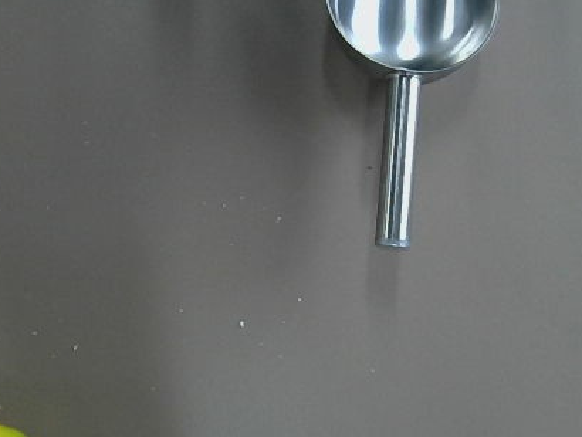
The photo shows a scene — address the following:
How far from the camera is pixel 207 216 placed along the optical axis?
1.280ft

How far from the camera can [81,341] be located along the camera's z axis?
1.260 ft

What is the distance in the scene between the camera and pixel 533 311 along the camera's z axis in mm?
400

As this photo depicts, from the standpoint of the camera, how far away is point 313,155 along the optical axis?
39.4 centimetres

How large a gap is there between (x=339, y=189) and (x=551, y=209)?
5.17 inches

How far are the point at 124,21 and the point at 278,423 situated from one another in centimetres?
25.5

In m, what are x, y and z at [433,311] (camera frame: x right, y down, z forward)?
(0.086, 0.056, 0.396)

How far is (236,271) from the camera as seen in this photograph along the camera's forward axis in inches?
15.36

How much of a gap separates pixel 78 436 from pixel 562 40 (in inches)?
14.82

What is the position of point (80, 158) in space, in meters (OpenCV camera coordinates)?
(-0.124, -0.035, 0.387)

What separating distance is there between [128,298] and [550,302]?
255mm

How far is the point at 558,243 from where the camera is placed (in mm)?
402

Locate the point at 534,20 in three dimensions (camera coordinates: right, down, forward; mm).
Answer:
(150, -122, 404)

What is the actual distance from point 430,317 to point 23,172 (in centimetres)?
25.6

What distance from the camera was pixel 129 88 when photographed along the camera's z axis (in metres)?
0.389

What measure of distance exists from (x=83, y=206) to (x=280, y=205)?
116mm

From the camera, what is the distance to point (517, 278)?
0.400 meters

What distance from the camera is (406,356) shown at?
1.296ft
